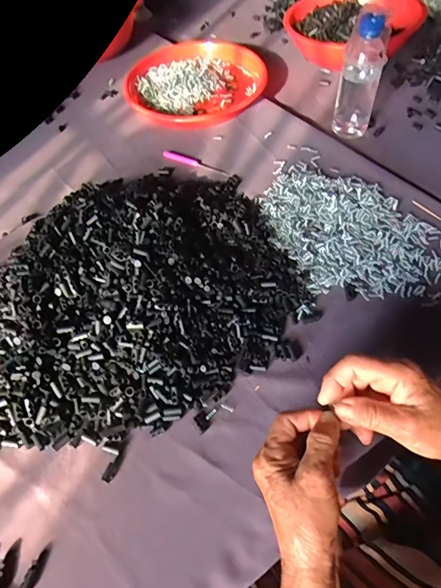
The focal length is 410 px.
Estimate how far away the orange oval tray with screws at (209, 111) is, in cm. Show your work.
Edge pixels: (123, 83), (267, 83)
Actual span ≈ 25.9 cm
Span in the image = 267 - 123 = 144 px
Depth = focal length * actual span / span in the image = 410 * 25.9 / 144 = 73.7 cm
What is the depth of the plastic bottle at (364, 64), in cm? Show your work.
Edge pixels: (376, 5), (348, 138)
Actual span ≈ 20.1 cm
Span in the image = sqrt((376 - 348)^2 + (138 - 5)^2) = 136 px
Depth = focal length * actual span / span in the image = 410 * 20.1 / 136 = 60.6 cm
